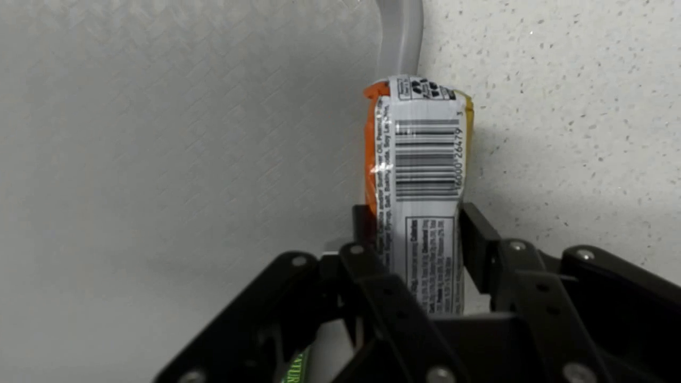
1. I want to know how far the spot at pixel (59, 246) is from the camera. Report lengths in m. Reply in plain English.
0.252 meters from the camera.
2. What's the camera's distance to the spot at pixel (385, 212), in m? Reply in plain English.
Maybe 0.157 meters.
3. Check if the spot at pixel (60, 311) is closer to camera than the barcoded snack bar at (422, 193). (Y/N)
N.
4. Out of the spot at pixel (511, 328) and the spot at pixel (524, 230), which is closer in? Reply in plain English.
The spot at pixel (511, 328) is nearer.
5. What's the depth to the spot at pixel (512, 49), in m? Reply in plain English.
It's 0.230 meters away.
